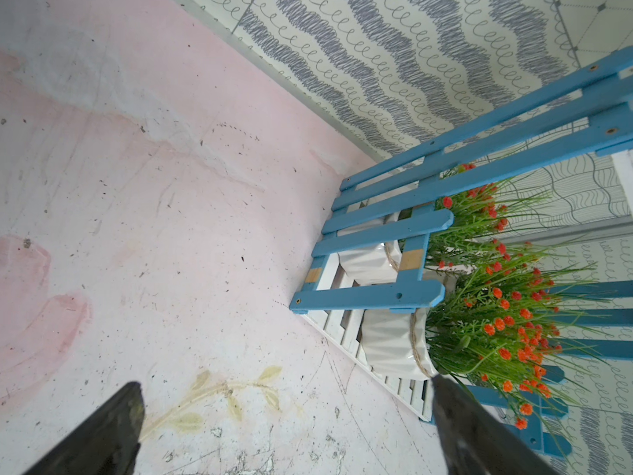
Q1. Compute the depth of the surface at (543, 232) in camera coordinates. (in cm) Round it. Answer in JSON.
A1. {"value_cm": 77}

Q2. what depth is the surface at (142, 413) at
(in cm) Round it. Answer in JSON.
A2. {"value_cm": 9}

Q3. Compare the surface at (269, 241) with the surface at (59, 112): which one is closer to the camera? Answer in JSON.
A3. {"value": "surface at (59, 112)"}

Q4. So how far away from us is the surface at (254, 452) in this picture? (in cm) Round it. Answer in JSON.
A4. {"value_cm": 28}

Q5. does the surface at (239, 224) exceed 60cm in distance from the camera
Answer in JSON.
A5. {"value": false}

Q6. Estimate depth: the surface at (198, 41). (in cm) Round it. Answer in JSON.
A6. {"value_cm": 32}

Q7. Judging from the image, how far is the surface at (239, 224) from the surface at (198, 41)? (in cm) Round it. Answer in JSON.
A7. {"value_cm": 20}

